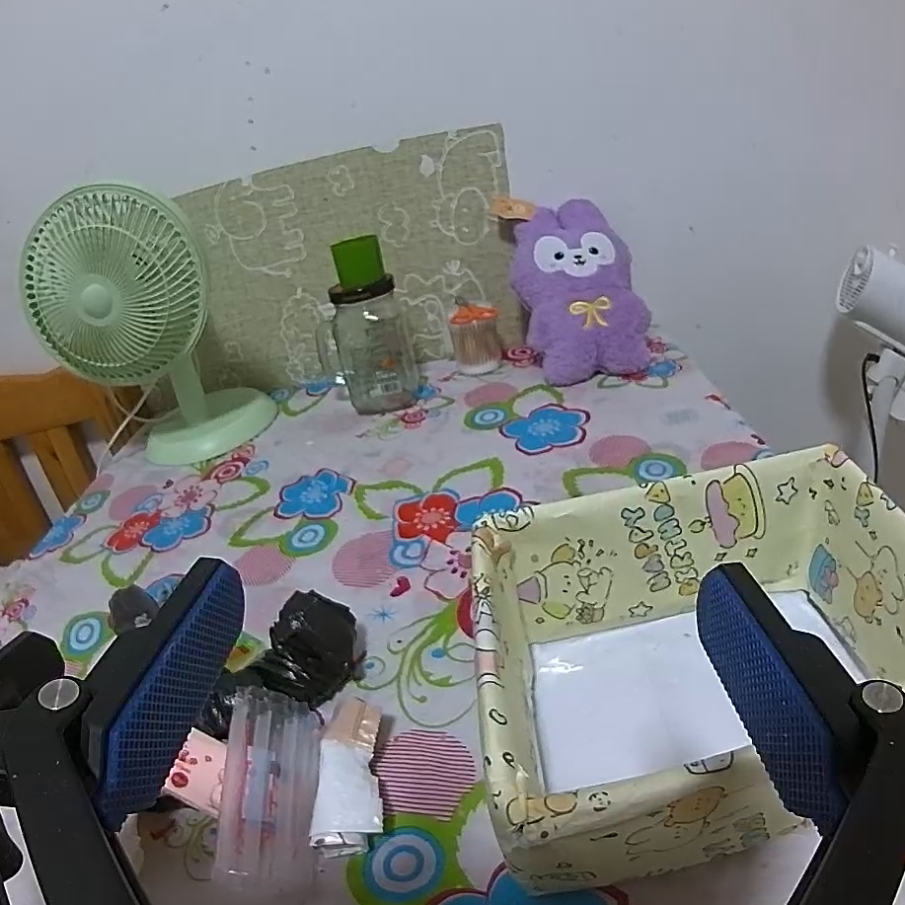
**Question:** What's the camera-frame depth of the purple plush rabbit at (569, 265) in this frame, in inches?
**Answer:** The camera is 25.3 inches from the purple plush rabbit at (569, 265).

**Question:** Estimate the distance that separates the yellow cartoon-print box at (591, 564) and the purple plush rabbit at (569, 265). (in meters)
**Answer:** I'd say 0.423 meters.

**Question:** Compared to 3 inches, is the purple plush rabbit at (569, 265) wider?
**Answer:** yep

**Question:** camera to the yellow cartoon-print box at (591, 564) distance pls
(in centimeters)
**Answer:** The yellow cartoon-print box at (591, 564) sits about 28.9 centimeters away.

